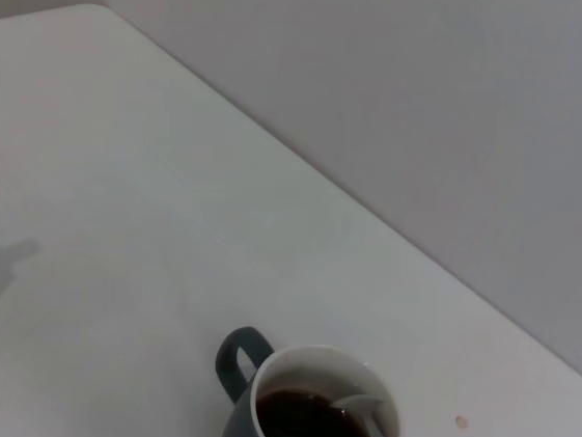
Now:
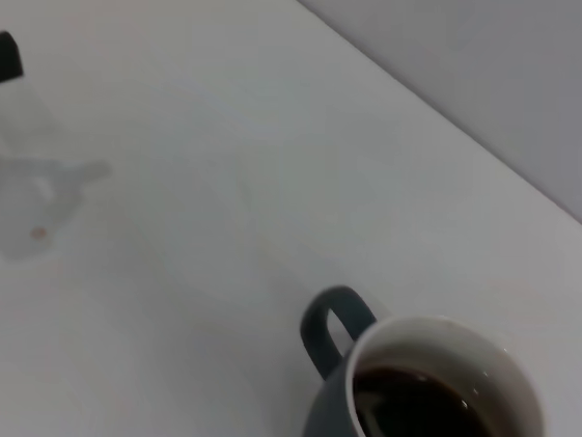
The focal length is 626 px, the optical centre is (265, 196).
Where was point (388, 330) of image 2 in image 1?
[282, 360]
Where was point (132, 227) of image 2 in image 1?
[64, 294]
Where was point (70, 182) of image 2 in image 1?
[4, 258]
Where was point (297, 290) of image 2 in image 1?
[210, 335]
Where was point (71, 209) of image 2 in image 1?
[7, 282]
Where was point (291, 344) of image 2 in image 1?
[208, 381]
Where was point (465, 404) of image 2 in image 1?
[344, 413]
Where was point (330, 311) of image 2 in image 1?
[239, 348]
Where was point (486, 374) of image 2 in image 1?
[357, 386]
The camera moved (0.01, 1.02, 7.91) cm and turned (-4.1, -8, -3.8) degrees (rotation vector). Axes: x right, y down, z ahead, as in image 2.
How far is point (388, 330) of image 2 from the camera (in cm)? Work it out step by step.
Same point in image 1: (282, 360)
Lens distortion: small
Without the rotation = (282, 360) rotated by (4.1, 8, 3.8) degrees = (360, 318)
Disparity in x = 360 − 388 = -28 px
Pixels from centre = 360 − 265 = 95 px
Depth = (focal length × move right − pixels from centre × move ahead) / disparity = (626 × 0.01 − 95 × 7.91) / (-28) = (6.26 − 751.45) / (-28) = -745.19 / (-28) = 26.6 cm
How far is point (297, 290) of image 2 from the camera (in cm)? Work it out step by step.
Same point in image 1: (210, 335)
Lens distortion: small
Without the rotation = (210, 335) rotated by (4.1, 8, 3.8) degrees = (290, 287)
Disparity in x = 290 − 297 = -7 px, too small to triangulate
Estimated depth ≈ 36.7 cm
